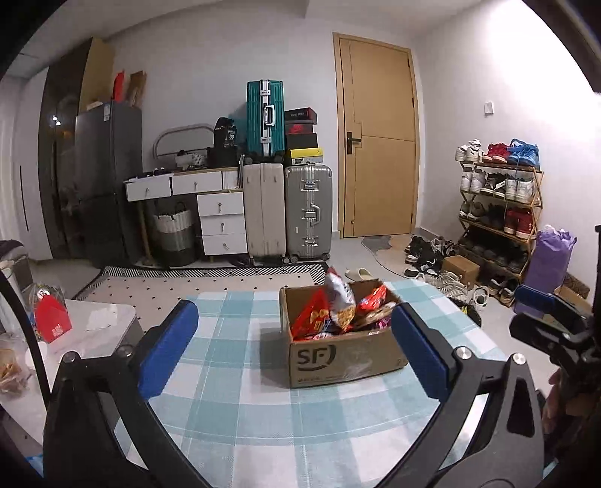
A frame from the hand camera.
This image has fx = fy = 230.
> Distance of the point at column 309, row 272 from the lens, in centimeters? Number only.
213
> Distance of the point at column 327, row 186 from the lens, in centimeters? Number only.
216
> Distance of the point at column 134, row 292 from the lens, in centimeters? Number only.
172
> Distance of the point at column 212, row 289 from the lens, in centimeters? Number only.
184
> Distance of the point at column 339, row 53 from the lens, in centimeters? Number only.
231
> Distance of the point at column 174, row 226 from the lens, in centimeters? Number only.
206
